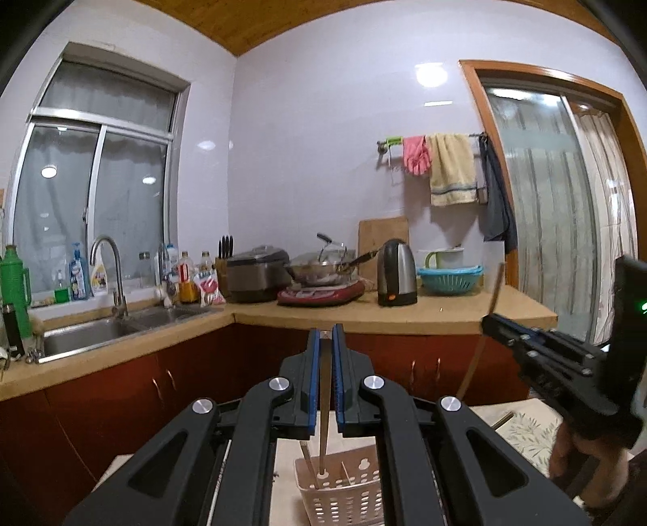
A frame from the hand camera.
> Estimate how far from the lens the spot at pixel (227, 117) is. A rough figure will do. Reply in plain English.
62 inches, roughly.
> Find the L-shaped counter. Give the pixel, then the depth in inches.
(404, 313), 29 inches
